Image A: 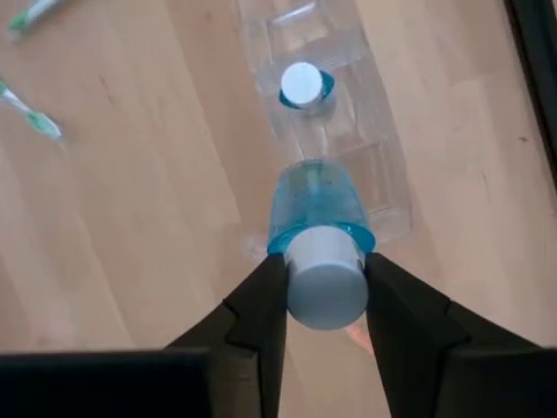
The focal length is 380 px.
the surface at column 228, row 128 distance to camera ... 12.2in
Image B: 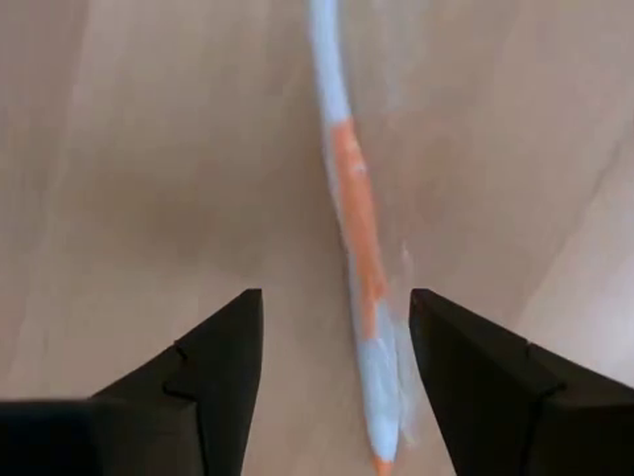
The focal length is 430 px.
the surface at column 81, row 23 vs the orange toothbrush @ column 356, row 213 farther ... the orange toothbrush @ column 356, row 213
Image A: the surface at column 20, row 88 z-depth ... 13.1in
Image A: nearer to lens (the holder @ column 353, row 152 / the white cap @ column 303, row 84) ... the white cap
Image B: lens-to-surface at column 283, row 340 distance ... 5.1in
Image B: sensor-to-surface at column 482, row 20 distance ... 4.2in
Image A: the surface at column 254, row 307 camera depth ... 2.8in
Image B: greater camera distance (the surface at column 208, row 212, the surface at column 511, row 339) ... the surface at column 208, row 212
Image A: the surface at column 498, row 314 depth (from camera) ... 11.6in
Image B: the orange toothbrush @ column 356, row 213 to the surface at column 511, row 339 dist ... 2.1in
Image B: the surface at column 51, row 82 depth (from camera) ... 3.7in
